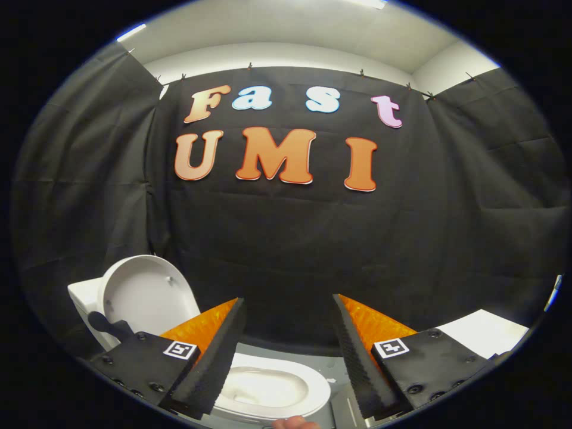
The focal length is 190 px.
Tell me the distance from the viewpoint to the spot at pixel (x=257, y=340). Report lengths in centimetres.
108.6 cm, roughly.
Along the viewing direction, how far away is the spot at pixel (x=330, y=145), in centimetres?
Close to 99.5 cm.
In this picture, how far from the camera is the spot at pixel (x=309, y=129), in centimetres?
It's roughly 101.0 cm from the lens.
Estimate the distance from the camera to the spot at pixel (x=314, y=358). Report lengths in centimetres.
95.1 cm or so.
